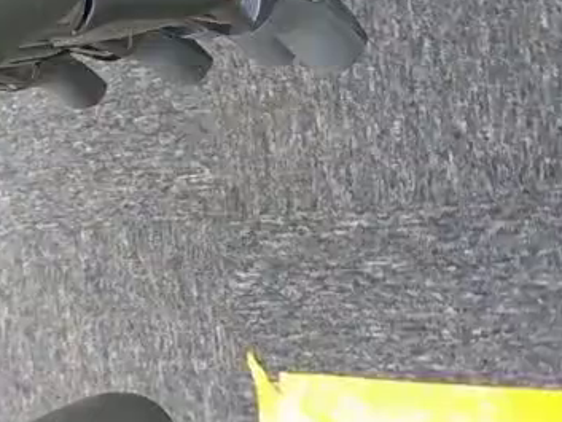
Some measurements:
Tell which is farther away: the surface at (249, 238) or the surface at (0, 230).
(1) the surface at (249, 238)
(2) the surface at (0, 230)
2
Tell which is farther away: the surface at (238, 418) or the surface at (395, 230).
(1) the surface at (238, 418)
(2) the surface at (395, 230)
1
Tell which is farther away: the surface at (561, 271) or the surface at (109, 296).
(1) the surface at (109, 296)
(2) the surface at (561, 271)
1
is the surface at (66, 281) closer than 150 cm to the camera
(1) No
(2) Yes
2
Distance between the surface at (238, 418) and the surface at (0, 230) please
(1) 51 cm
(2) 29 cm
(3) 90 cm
1
